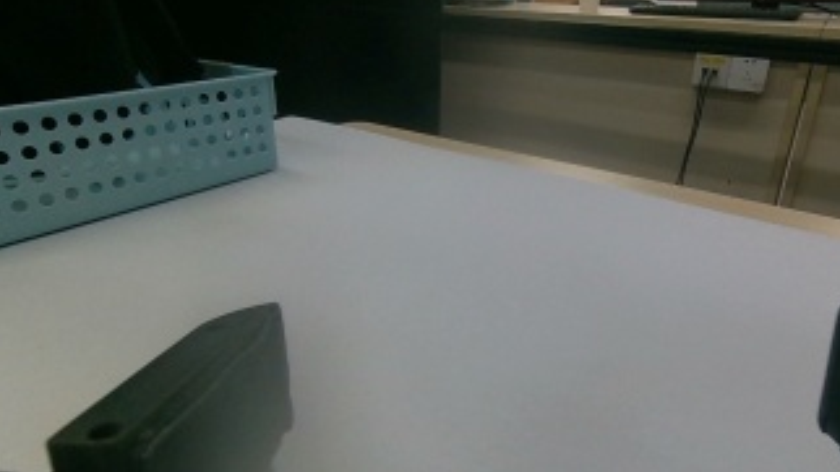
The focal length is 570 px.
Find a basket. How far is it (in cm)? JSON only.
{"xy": [58, 162], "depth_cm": 36.4}
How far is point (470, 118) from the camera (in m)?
1.765
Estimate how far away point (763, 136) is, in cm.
137.2
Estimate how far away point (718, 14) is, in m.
1.359
